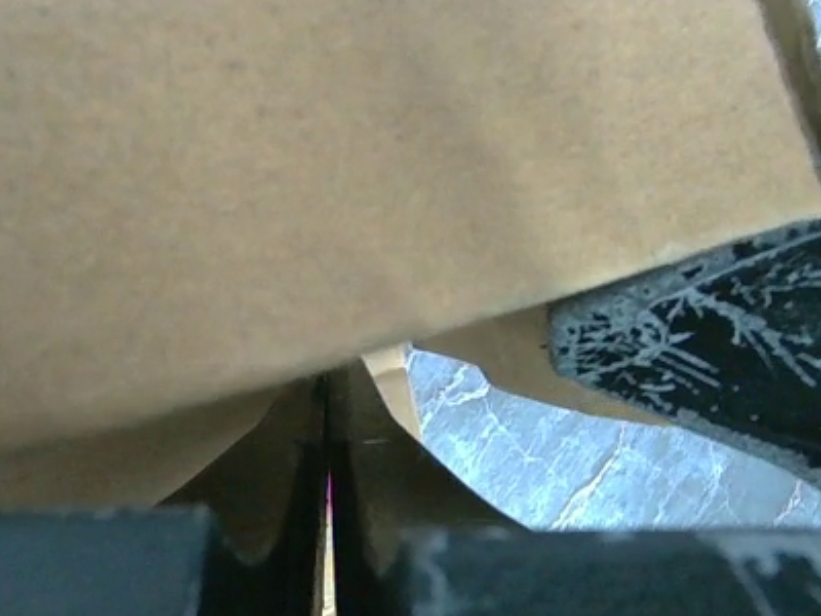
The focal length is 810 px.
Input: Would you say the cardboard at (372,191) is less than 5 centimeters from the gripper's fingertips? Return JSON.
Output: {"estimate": false}
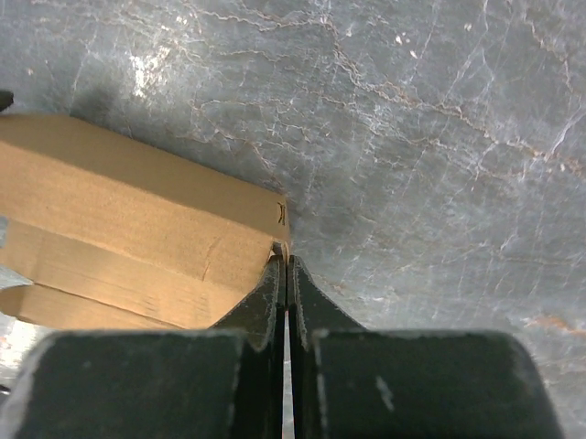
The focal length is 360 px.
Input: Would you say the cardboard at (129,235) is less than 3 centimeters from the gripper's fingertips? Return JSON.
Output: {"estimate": false}
